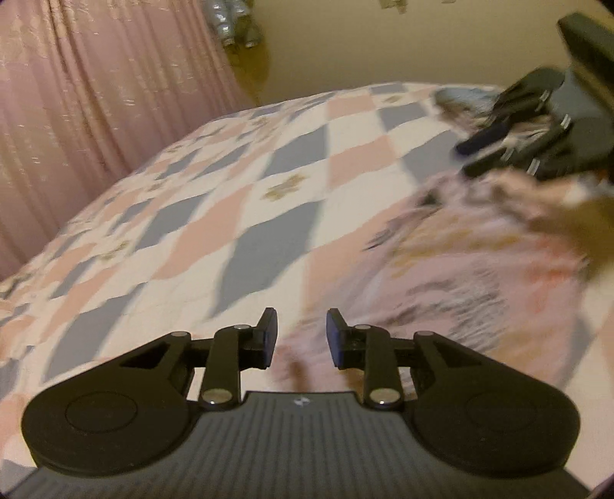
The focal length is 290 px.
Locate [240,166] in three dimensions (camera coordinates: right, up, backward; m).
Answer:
(-0.134, 0.172, -0.601)

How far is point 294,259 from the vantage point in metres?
0.297

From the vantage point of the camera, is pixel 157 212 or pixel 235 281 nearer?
pixel 235 281

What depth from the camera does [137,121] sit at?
1.414 metres

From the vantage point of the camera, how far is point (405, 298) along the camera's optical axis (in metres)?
0.187

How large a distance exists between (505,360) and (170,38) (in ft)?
7.069

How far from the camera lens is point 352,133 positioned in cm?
54.3

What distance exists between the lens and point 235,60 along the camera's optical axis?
5.859 feet

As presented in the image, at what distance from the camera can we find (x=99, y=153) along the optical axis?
127.0 cm

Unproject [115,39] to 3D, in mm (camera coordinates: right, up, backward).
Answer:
(-1125, 1242, -1099)

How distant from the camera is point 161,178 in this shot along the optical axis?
82.5 centimetres

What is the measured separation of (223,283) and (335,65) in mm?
1942

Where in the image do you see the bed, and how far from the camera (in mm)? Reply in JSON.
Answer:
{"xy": [237, 200], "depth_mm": 451}

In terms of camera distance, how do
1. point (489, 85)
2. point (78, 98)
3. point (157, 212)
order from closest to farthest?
point (157, 212) → point (78, 98) → point (489, 85)

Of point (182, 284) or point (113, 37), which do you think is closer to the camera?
point (182, 284)

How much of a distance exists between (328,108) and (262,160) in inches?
9.47

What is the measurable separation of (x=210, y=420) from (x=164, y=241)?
44.3cm

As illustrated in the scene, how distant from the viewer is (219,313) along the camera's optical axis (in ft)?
0.899
